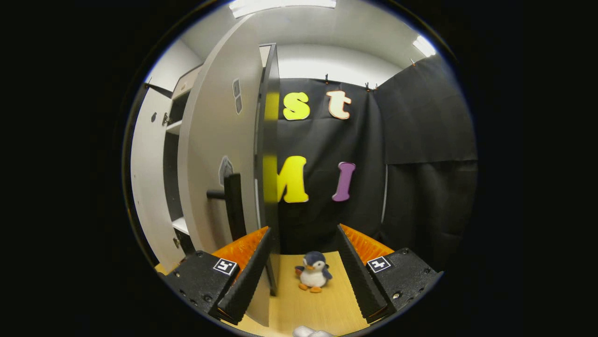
Estimate the distance between the camera and pixel (335, 274). (in cm) Roughly is fine. Just the number.
Answer: 50
What's the camera's distance to pixel (233, 248), in cm? Roughly is fine. Just the number.
Answer: 10
Give the depth of pixel (332, 87) relative to the camera. (in cm) Roughly is fine. Just the number.
Answer: 78
How far is pixel (332, 87) from pixel (330, 150), in cm? Roughly is fine. Just the number.
Answer: 57
How far off is pixel (330, 150) from whoever took this picture, in cm? Roughly is fine. Just the number.
Answer: 83
How much distance separates the camera from pixel (307, 272), in cm? Roughly is fine. Just the number.
Answer: 43
